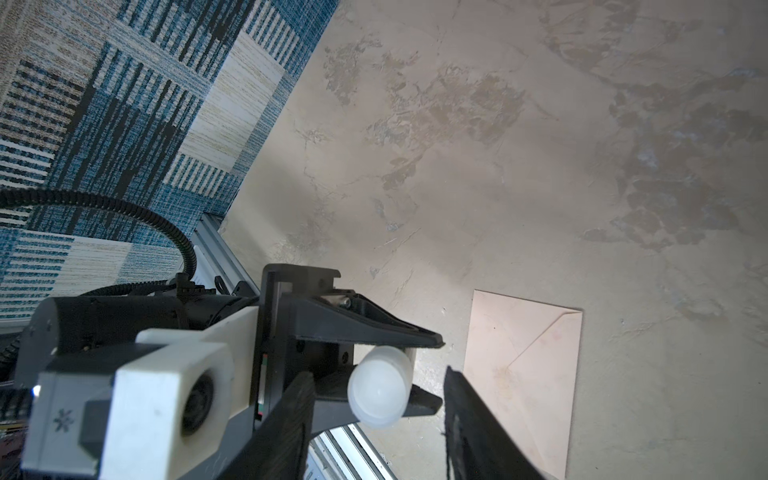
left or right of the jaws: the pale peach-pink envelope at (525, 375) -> right
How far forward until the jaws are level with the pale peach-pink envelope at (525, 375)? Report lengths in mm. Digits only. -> 143
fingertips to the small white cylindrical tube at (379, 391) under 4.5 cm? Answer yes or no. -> yes
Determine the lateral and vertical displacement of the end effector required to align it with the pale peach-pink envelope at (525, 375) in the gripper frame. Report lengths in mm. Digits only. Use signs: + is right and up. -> [166, -180]
